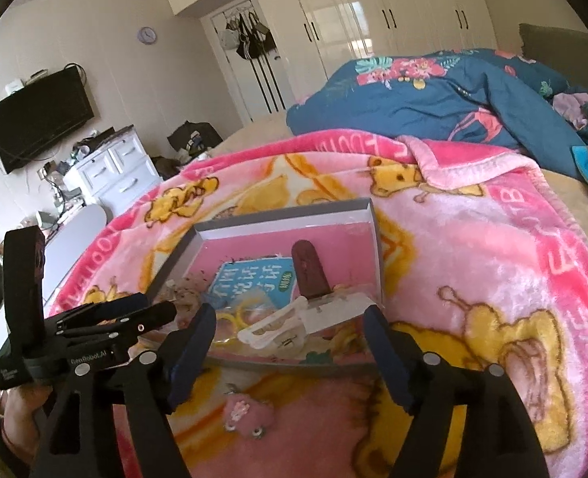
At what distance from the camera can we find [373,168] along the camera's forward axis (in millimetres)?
417

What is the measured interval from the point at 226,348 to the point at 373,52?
8.726ft

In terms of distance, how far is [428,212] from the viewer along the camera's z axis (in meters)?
0.31

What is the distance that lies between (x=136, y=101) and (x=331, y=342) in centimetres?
234.9

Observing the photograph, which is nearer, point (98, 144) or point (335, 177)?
point (335, 177)

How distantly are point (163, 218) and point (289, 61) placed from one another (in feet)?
7.77

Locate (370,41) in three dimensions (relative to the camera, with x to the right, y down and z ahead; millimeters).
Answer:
(754, -1931, 1751)

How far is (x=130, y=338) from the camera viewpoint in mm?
132

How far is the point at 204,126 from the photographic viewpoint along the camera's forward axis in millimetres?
2069

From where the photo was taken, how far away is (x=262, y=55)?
253.1 cm

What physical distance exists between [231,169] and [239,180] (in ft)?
0.17

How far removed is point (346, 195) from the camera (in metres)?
0.42

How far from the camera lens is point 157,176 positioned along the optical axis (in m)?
1.50

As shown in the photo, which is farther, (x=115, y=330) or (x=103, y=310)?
(x=103, y=310)

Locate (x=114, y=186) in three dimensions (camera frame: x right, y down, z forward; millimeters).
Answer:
(-1095, -333, 1195)

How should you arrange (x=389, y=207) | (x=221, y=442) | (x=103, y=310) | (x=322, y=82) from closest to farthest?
1. (x=221, y=442)
2. (x=103, y=310)
3. (x=389, y=207)
4. (x=322, y=82)

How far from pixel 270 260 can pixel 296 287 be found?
0.07m

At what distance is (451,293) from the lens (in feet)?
0.69

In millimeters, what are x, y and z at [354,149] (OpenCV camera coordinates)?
(124, -185, 476)

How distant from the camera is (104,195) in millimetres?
1131

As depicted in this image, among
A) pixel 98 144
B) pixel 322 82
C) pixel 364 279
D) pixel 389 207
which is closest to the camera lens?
pixel 364 279

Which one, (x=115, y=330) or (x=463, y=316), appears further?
(x=463, y=316)

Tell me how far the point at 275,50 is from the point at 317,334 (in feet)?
10.97
